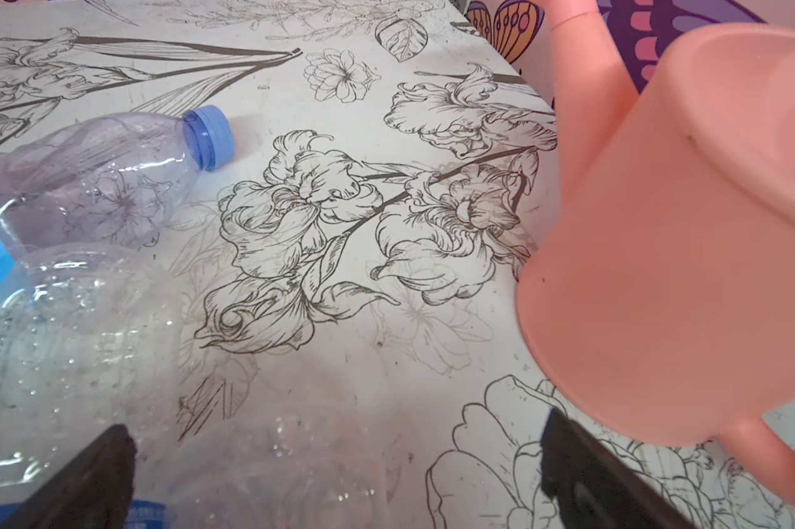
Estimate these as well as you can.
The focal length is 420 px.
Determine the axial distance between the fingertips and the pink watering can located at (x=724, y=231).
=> 1.2 inches
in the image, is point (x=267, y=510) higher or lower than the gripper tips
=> Lower
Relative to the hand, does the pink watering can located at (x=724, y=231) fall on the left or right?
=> Right
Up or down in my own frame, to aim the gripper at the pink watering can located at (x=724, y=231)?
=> Up
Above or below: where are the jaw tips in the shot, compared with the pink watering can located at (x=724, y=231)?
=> Below
